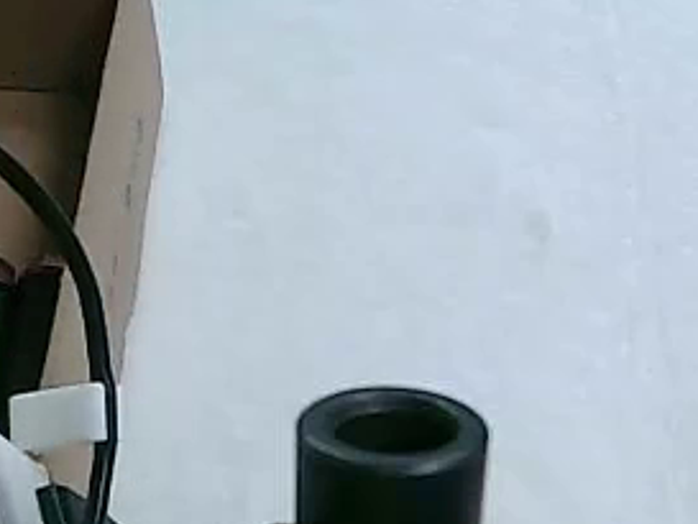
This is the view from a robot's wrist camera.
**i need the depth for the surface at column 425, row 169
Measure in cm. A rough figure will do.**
35 cm

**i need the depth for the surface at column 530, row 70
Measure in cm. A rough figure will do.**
39 cm

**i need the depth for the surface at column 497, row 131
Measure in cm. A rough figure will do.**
37 cm

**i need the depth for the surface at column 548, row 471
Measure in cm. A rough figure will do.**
29 cm

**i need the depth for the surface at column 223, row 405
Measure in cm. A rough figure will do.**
30 cm

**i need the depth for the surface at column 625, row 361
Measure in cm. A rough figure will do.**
31 cm

